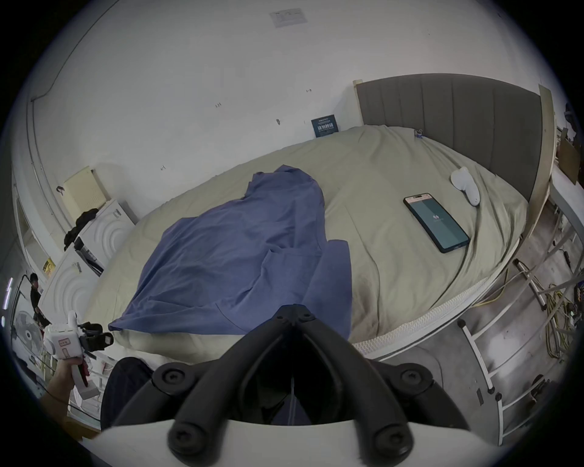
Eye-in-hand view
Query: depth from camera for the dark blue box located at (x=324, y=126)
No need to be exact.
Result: About 43 in from the camera.
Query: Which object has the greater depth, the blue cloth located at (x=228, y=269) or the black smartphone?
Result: The blue cloth lies farther out.
